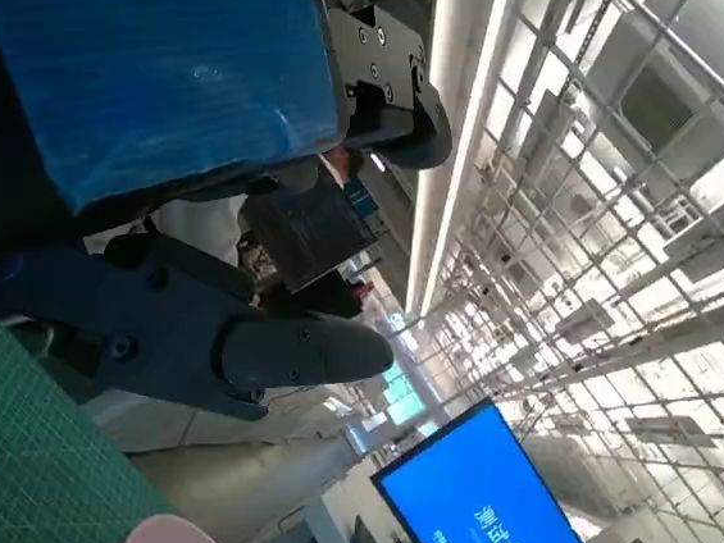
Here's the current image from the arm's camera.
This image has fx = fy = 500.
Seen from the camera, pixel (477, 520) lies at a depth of 1.045 m.
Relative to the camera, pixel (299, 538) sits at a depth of 1.013 m.
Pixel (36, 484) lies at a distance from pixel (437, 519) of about 0.878 m.
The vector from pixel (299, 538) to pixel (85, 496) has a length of 0.718 m.
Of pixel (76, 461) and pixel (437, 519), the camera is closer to pixel (76, 461).
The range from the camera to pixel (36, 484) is 0.352 m.
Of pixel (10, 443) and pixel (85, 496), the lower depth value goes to pixel (10, 443).
